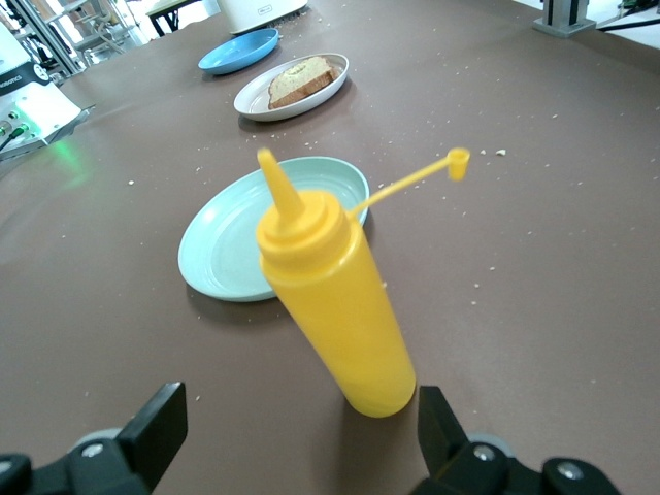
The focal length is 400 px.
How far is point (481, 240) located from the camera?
325 mm

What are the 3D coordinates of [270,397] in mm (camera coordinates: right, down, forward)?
(-44, 105, 282)

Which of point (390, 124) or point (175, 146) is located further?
point (175, 146)

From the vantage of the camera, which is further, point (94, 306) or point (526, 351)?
point (94, 306)

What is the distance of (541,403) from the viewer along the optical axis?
0.23 m

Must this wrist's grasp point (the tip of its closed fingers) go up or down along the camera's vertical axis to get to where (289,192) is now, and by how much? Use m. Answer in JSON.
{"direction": "up", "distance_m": 0.081}

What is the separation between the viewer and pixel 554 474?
9.5cm

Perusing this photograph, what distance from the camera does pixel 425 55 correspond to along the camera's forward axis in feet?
2.06

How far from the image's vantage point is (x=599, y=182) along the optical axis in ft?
1.08

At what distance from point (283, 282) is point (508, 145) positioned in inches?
13.04

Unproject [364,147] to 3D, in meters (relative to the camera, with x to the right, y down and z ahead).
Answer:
(0.038, -0.122, 0.482)

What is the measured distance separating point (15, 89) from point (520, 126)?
1.05 metres

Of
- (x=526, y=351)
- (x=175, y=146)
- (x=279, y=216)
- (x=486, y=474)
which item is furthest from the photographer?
(x=175, y=146)

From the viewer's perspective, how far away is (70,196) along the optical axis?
0.66 meters

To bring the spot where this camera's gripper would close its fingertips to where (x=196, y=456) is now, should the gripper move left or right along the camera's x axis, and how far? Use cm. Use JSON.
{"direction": "left", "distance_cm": 8.1}

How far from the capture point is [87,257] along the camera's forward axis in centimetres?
50.2

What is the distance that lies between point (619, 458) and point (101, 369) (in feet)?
1.26

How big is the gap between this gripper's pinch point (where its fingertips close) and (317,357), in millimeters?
132

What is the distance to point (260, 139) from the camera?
589 millimetres

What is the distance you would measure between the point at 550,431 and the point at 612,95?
36.4 centimetres

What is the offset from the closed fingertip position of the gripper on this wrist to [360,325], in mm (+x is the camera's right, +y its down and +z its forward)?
(23, -25, 19)

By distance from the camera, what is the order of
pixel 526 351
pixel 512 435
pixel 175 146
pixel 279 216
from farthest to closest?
pixel 175 146, pixel 526 351, pixel 512 435, pixel 279 216

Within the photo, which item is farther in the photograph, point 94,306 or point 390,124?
point 390,124

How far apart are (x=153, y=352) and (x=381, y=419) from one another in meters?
0.21

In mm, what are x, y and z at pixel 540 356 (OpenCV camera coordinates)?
(129, 66, 245)

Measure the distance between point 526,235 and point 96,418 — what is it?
37.3 cm

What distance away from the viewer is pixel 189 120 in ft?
2.45
